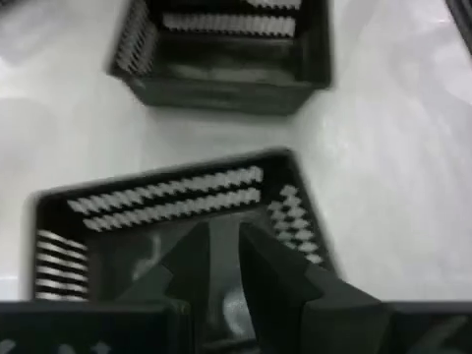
Figure out whether the black basket at pixel column 230, row 54 lies left or right of the hand.
Answer:
Right
how far do the fingers have to go forward to get to the black basket at pixel column 230, row 54
I need it in cm.
Answer:
21.5 centimetres
Looking at the wrist camera feed, what's the up/down separation between the black basket at pixel column 230, row 54 and the gripper's pointing line? I need it in cm.
Answer:
Up by 6.4 centimetres
